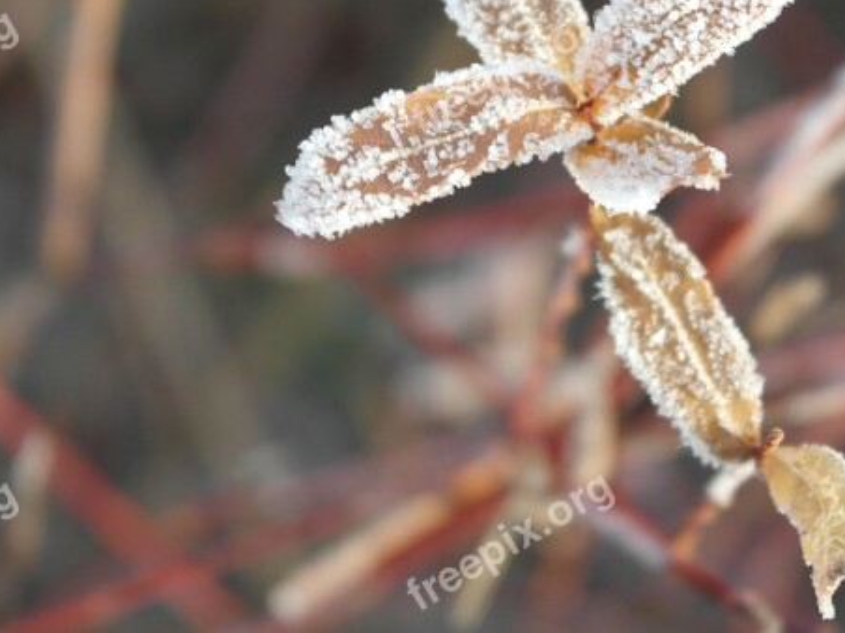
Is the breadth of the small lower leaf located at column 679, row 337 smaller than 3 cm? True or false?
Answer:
True.
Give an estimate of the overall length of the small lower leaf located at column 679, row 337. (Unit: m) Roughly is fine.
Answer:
0.03 m or so.
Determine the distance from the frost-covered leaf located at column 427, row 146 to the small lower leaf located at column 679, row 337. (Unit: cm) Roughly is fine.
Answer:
Approximately 3 cm.
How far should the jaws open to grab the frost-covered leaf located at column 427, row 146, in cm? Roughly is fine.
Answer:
Something like 1 cm.
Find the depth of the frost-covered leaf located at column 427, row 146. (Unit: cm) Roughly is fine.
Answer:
The camera is 20 cm from the frost-covered leaf located at column 427, row 146.
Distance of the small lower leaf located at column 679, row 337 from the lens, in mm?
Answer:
208 mm from the camera.
